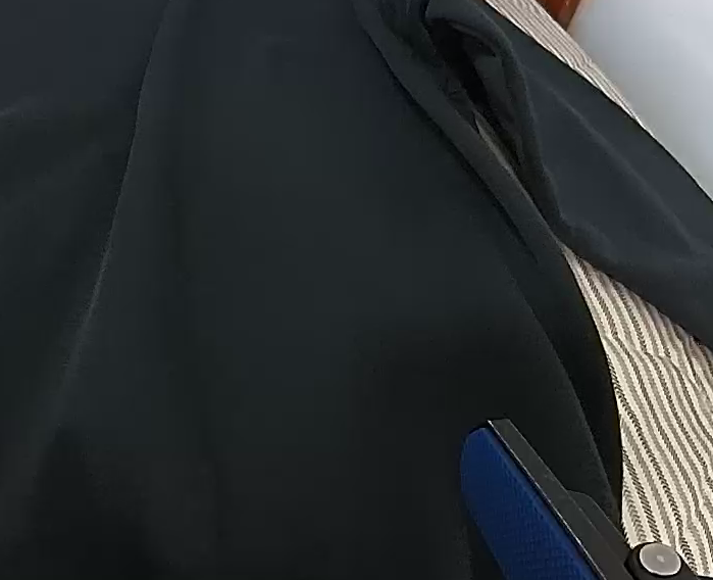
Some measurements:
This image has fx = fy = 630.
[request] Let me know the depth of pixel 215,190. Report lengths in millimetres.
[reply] 228 millimetres
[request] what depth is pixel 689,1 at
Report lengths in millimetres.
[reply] 500 millimetres
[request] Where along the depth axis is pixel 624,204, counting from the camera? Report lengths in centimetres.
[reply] 33.1 centimetres
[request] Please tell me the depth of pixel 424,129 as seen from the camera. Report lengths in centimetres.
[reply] 29.5 centimetres
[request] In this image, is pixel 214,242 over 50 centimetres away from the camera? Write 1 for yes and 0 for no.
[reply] 0
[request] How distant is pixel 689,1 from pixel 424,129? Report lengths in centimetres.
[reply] 40.7 centimetres
